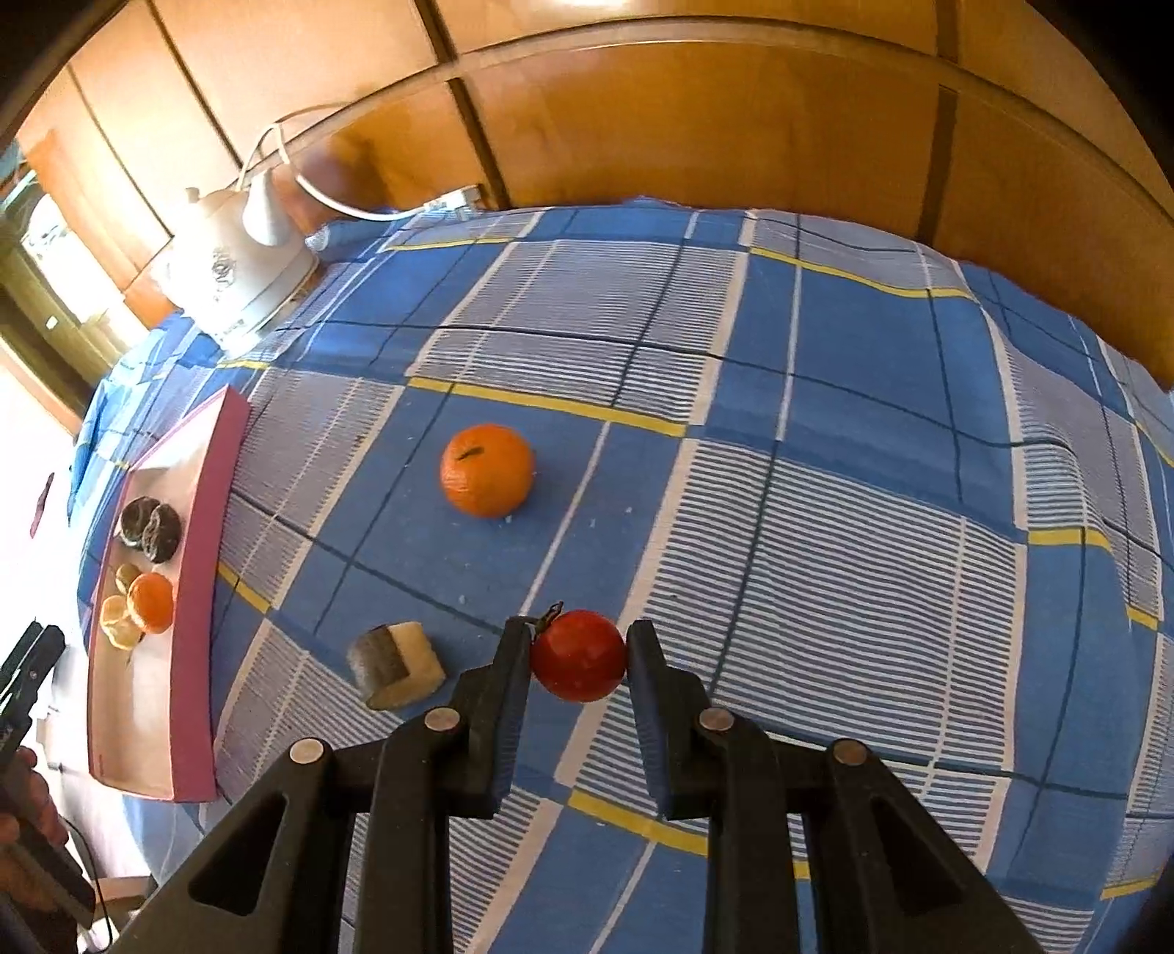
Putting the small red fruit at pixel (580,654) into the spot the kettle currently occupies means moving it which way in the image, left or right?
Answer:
Left.
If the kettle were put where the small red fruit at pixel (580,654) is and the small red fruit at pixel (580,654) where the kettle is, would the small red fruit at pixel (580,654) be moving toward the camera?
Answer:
No.
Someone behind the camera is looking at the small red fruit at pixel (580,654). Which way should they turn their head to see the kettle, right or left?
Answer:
Left.
